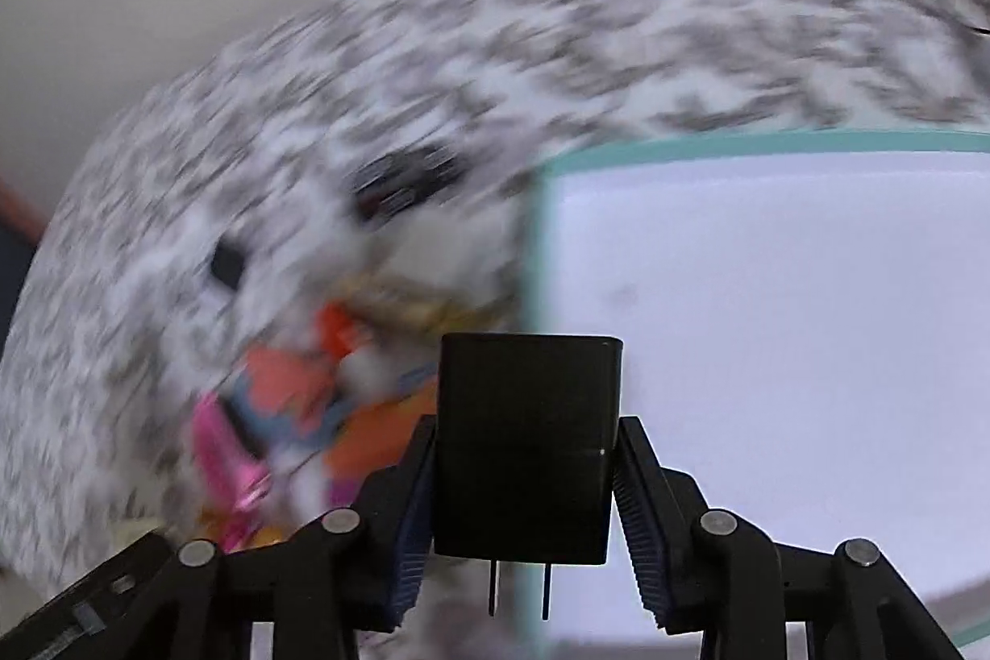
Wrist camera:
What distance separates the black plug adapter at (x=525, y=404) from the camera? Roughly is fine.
Roughly 10 cm.
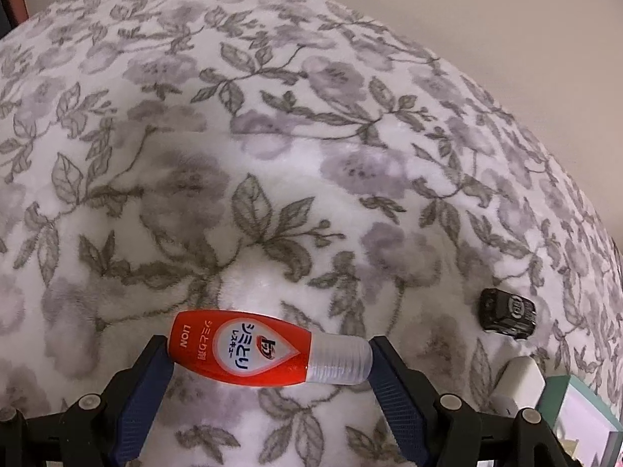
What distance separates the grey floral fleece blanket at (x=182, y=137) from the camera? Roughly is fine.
Roughly 21 cm.
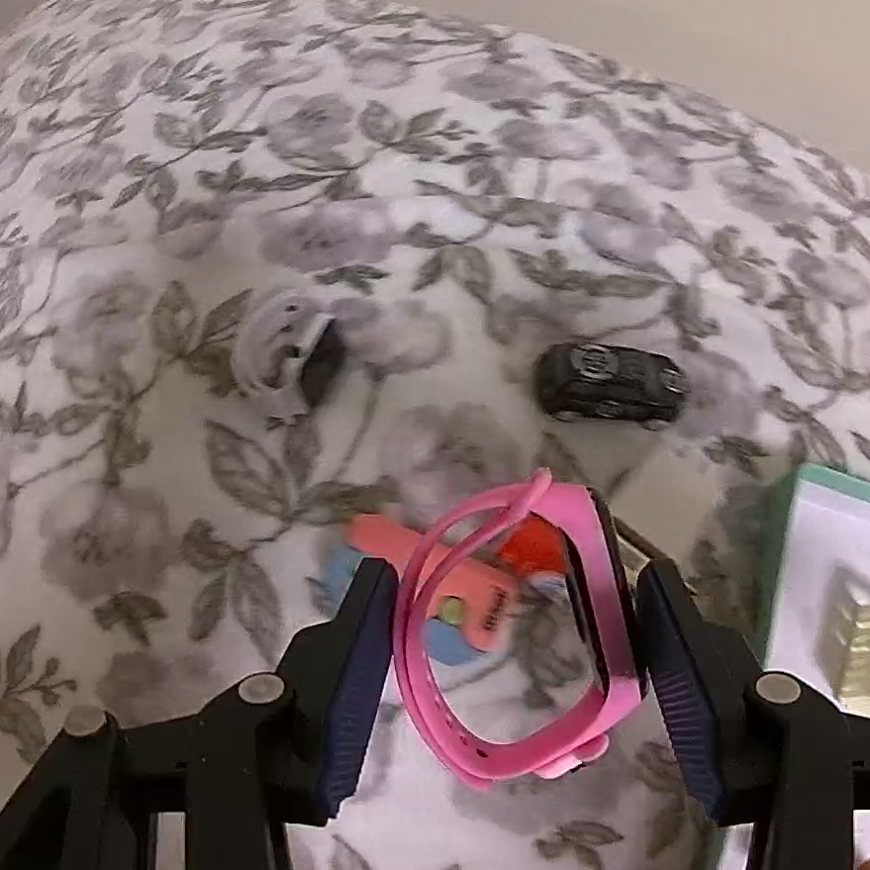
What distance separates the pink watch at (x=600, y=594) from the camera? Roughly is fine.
Roughly 11 cm.
